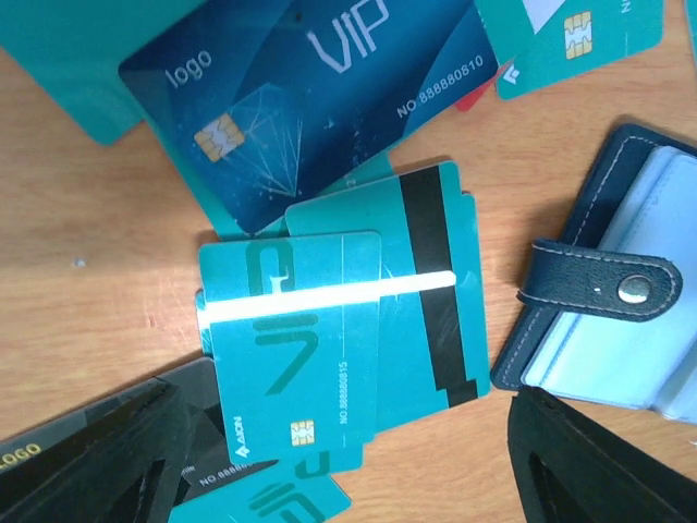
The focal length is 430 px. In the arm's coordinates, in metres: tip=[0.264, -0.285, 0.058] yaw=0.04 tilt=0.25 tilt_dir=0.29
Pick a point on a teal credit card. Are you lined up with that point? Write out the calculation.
Teal credit card: pixel (294, 351)
Where the gripper would land: (313, 309)
Gap right in the picture ≈ -0.007 m
Gap up in the picture ≈ -0.016 m
Picture right, in the arm's axes = (cos(yaw), sin(yaw)) = (cos(0.04), sin(0.04)) = (0.999, 0.040)
Picture up, in the arm's axes = (-sin(yaw), cos(yaw)) = (-0.040, 0.999)
Move = gap right · picture right + gap up · picture up = -0.007 · (0.999, 0.040) + (-0.016) · (-0.040, 0.999) = (-0.006, -0.016) m
Target = tip + move = (0.264, -0.285) + (-0.006, -0.016) = (0.258, -0.301) m
Length of the move = √((-0.006)² + (-0.016)²) = 0.017 m
Lined up (within 0.02 m)? 0.017 < 0.02, so yes
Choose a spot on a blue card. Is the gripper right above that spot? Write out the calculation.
Blue card: pixel (431, 364)
Where the gripper would land: (313, 309)
Gap right in the picture ≈ 0.043 m
Gap up in the picture ≈ -0.029 m
Picture right, in the arm's axes = (cos(yaw), sin(yaw)) = (cos(0.04), sin(0.04)) = (0.999, 0.040)
Picture up, in the arm's axes = (-sin(yaw), cos(yaw)) = (-0.040, 0.999)
Move = gap right · picture right + gap up · picture up = 0.043 · (0.999, 0.040) + (-0.029) · (-0.040, 0.999) = (0.044, -0.027) m
Target = tip + move = (0.264, -0.285) + (0.044, -0.027) = (0.308, -0.312) m
Length of the move = √(0.044² + (-0.027)²) = 0.052 m
Lined up (within 0.02 m)? 0.052 ≥ 0.02, so no
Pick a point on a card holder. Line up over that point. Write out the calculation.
Card holder: pixel (579, 277)
Where the gripper would land: (313, 309)
Gap right in the picture ≈ 0.081 m
Gap up in the picture ≈ 0.011 m
Picture right, in the arm's axes = (cos(yaw), sin(yaw)) = (cos(0.04), sin(0.04)) = (0.999, 0.040)
Picture up, in the arm's axes = (-sin(yaw), cos(yaw)) = (-0.040, 0.999)
Move = gap right · picture right + gap up · picture up = 0.081 · (0.999, 0.040) + 0.011 · (-0.040, 0.999) = (0.080, 0.014) m
Target = tip + move = (0.264, -0.285) + (0.080, 0.014) = (0.344, -0.271) m
Length of the move = √(0.080² + 0.014²) = 0.081 m
Lined up before the move (within 0.02 m)? 0.081 ≥ 0.02, so no
